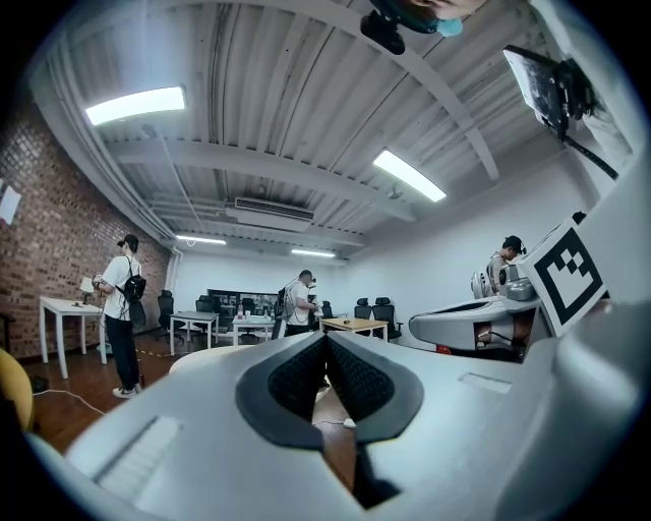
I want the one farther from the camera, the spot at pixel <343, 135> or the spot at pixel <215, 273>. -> The spot at pixel <215, 273>.
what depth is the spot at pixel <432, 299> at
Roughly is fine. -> Roughly 8 feet.
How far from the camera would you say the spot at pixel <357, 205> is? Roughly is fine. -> Roughly 10 feet.
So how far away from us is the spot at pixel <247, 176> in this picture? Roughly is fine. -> Roughly 7 feet.
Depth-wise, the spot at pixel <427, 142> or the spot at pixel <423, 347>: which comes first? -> The spot at pixel <427, 142>.
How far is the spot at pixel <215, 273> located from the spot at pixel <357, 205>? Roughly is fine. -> Roughly 15 feet.
